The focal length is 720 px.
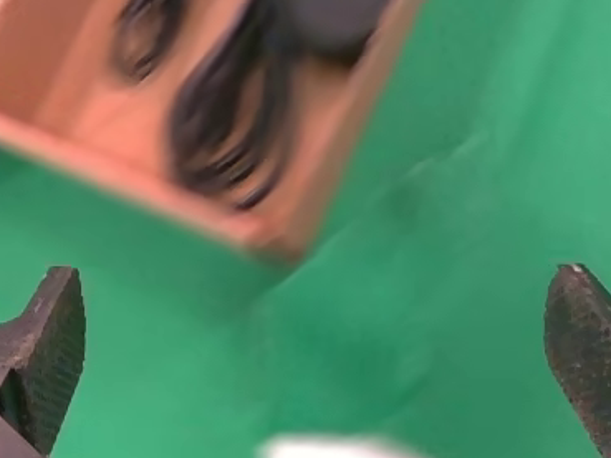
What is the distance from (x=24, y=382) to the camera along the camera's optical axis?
114 millimetres

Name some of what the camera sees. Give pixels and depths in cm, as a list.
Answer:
- box [63, 91]: 37.0 cm

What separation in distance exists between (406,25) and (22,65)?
0.191 metres

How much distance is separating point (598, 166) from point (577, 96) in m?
0.031

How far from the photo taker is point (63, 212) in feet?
1.166

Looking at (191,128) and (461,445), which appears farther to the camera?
(191,128)

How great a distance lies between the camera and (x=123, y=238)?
0.344m

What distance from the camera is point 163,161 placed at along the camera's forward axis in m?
0.346

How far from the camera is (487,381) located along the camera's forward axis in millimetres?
290

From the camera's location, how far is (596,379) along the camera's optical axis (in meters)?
0.133

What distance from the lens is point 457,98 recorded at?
0.319m

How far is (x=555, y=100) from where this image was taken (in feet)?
1.011

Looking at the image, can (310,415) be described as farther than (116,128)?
No

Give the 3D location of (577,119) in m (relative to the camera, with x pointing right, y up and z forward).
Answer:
(0.112, 0.045, 0.304)

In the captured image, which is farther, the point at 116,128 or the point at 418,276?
the point at 116,128

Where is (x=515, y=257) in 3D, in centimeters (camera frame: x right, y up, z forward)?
(8.5, -1.2, 29.8)

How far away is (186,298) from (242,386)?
4.8 cm

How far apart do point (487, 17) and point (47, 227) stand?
23.1cm
